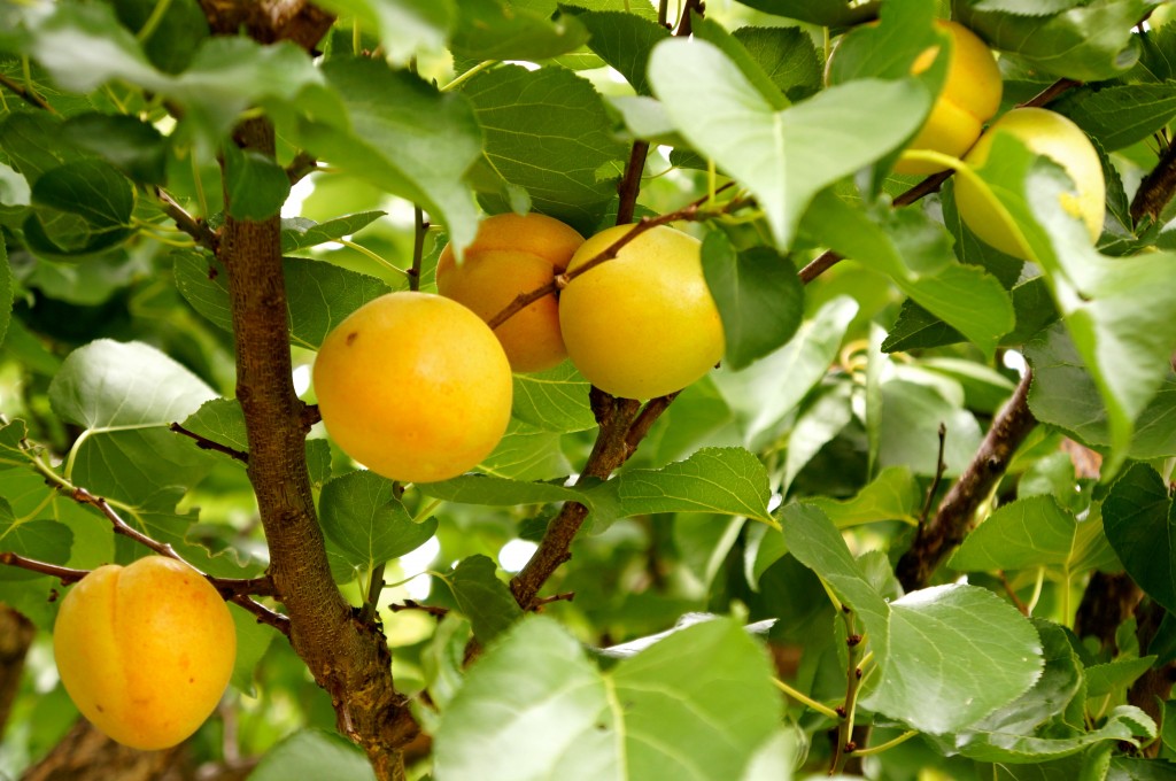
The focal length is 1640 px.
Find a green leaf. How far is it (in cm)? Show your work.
Position in the image: (779, 136)
Endpoints: (654, 91), (891, 149)
Size in the image = √((891 − 654)² + (149 − 91)²) = 244 px
Physical size ≈ 5.0 cm
Depth = focal length × physical size ÷ size in the image = 1640 × 5.0 ÷ 244 = 33.6 cm
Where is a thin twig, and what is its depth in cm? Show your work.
Position in the image: (937, 476)
Endpoints: (921, 525), (945, 425)
Size in the image = √((945 − 921)² + (525 − 425)²) = 103 px
Physical size ≈ 3.5 cm
Depth = focal length × physical size ÷ size in the image = 1640 × 3.5 ÷ 103 = 55.7 cm
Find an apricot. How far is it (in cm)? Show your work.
Position in the image: (145, 650)
Endpoints: (129, 566), (163, 747)
Size in the image = √((163 − 129)² + (747 − 566)²) = 184 px
Physical size ≈ 4.8 cm
Depth = focal length × physical size ÷ size in the image = 1640 × 4.8 ÷ 184 = 42.8 cm
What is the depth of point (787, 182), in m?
0.328
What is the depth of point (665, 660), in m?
0.357
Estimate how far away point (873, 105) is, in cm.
34.1
